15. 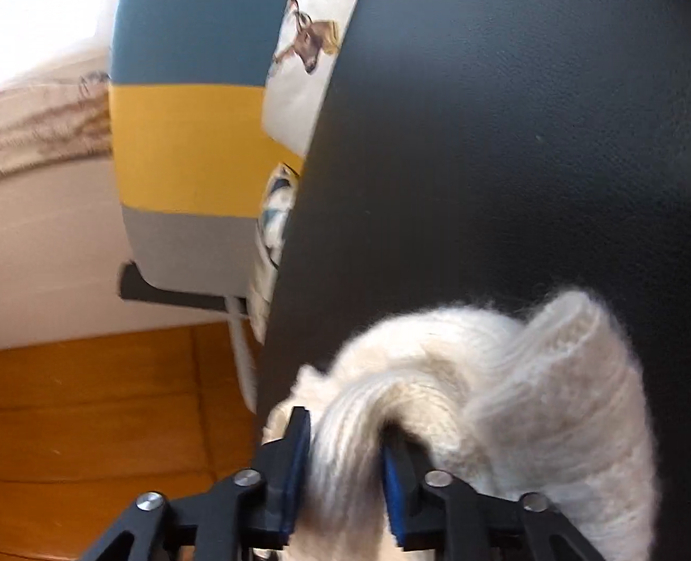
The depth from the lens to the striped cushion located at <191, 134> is 689 mm.
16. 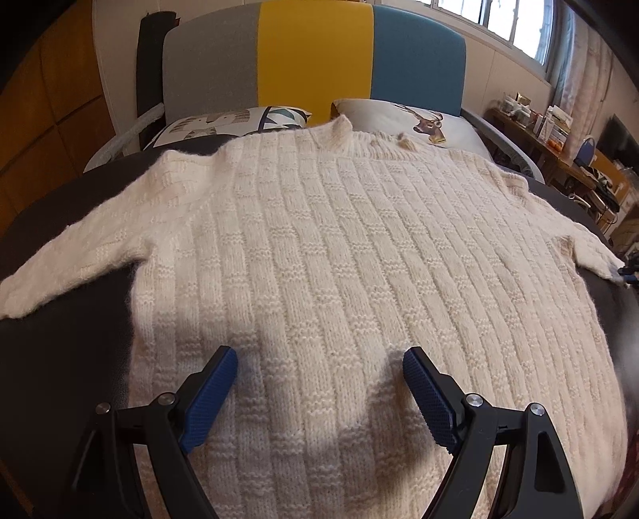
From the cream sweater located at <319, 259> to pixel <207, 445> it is 129 mm.
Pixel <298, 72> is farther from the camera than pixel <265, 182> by 404 mm.
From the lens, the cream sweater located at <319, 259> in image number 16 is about 160 mm away.
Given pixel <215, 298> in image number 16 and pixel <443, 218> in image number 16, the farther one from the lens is pixel <443, 218> in image number 16.
